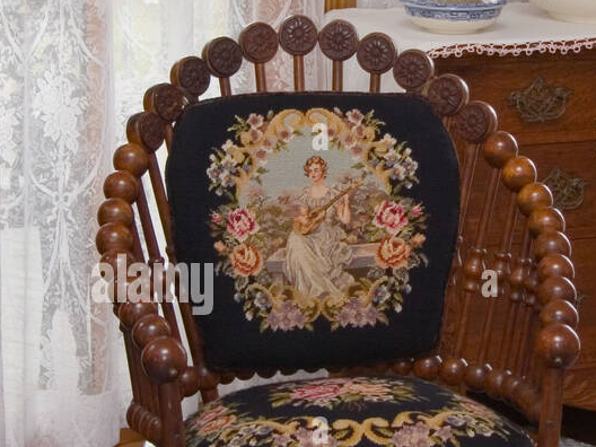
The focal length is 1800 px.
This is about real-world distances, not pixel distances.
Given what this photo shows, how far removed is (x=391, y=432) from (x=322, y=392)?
0.72 feet

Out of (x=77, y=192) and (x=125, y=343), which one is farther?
(x=77, y=192)

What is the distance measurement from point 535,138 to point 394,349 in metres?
1.11

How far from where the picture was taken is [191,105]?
131 inches

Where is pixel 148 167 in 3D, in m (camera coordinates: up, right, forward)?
(0.10, -0.27, 3.29)

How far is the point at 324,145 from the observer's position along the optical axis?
3.36 meters

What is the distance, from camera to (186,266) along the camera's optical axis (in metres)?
3.31

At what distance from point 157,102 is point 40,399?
3.87ft

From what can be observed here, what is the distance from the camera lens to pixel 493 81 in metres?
4.26

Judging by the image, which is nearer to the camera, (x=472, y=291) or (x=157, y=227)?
(x=472, y=291)

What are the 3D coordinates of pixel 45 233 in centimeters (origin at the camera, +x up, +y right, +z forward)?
(-2, -58, 414)

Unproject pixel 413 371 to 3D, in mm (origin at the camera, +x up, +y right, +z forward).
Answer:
(-283, 220, 3453)

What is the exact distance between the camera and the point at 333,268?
132 inches

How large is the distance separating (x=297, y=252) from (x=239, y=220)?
4.8 inches

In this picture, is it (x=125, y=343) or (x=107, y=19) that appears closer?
(x=125, y=343)

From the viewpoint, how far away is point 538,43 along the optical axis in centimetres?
427

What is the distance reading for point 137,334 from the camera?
293cm

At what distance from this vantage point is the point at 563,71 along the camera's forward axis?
14.3ft

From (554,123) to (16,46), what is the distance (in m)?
1.29

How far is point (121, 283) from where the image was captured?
306 centimetres

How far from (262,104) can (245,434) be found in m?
0.65
